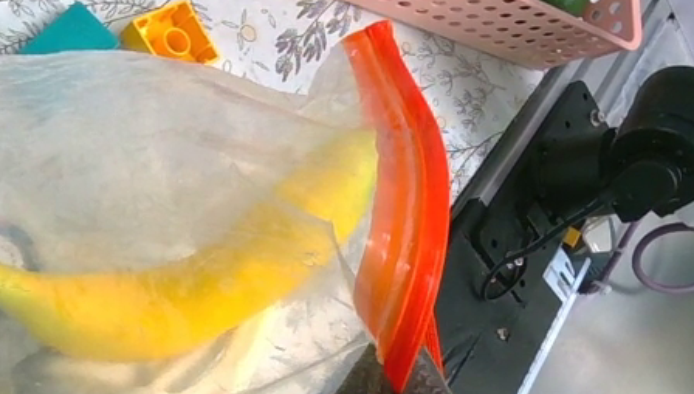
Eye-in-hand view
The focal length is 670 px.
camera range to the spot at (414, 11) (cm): 43
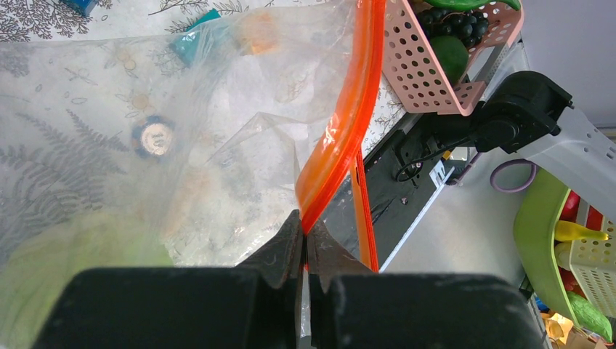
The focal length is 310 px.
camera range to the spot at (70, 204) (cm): 23
